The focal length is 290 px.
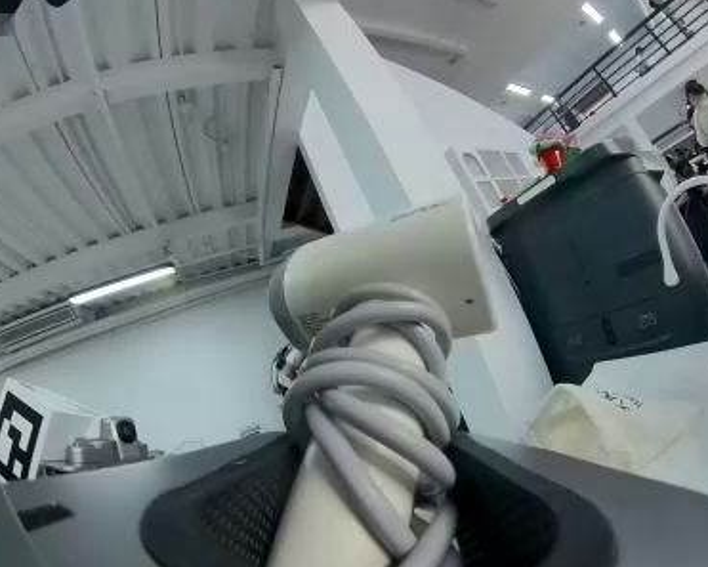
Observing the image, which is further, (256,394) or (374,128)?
(256,394)

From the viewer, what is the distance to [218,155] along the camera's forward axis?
2243 millimetres

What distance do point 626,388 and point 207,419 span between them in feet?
14.339

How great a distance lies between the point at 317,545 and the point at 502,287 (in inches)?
35.89

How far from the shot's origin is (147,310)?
3672 mm

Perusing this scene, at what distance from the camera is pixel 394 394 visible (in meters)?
0.087

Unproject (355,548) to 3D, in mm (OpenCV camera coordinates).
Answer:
(-1, 70, 60)

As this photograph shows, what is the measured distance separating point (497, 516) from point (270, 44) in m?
2.212

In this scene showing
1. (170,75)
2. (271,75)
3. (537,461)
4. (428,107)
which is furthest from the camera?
(428,107)

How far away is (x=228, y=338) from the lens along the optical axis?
13.202 feet

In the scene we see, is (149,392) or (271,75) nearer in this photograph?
(271,75)

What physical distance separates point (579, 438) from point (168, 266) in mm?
3452

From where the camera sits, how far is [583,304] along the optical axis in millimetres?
701

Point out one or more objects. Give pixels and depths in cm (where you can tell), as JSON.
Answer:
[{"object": "barrel", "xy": [388, 272]}, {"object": "bag", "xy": [613, 424], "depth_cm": 32.5}, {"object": "handle", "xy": [329, 516], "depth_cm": 6.6}]

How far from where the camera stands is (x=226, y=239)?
11.629 feet

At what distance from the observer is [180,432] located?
338.6 cm

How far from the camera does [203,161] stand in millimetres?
2222

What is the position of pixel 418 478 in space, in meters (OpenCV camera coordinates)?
(0.020, 0.063, 0.080)
